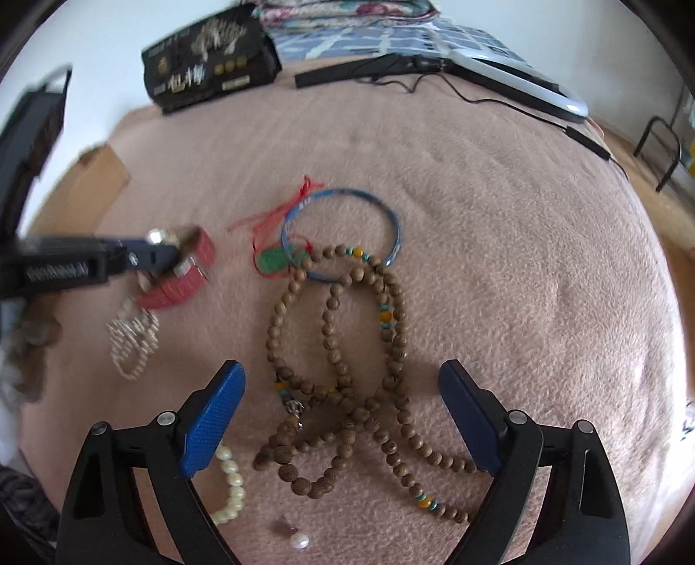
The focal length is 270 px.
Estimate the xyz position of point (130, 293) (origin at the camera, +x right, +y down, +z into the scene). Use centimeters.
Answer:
(-16.2, 0.3, 15.8)

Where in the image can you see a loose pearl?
(299, 540)

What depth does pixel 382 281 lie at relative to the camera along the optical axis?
0.131 meters

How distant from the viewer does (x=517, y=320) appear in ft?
0.386

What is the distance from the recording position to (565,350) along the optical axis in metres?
0.105

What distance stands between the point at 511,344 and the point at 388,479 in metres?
0.087

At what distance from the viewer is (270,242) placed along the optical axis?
0.158 meters

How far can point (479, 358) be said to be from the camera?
114 mm

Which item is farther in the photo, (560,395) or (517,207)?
(517,207)

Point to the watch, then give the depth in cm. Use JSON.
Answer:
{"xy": [187, 278], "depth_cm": 13.4}

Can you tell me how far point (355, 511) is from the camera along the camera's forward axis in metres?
0.090

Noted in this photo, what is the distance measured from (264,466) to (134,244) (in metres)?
0.139

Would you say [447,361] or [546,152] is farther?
[546,152]

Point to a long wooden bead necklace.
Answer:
[343, 361]

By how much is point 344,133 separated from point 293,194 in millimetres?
86

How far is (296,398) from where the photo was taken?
113mm

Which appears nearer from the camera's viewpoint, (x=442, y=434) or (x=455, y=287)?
(x=442, y=434)

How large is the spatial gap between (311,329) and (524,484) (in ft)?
0.367

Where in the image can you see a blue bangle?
(348,230)

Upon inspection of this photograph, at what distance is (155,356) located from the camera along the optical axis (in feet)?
0.438

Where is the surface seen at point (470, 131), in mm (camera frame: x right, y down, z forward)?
(118, -146, 196)

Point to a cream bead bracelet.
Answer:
(235, 491)
